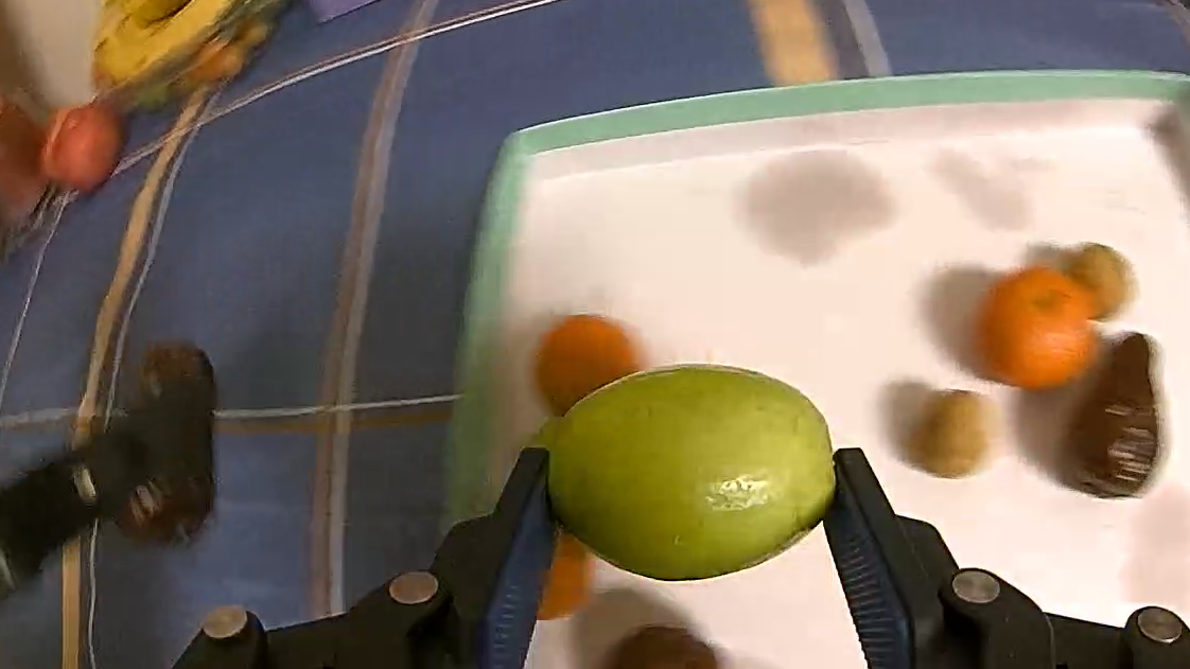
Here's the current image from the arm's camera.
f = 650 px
Which direction, right or left, would you tug the white tray at (816,235) to get it farther from the middle of the image?
right

In a left-right mirrored copy of this photo, which side shows the white tray at (816,235), right or left?
left

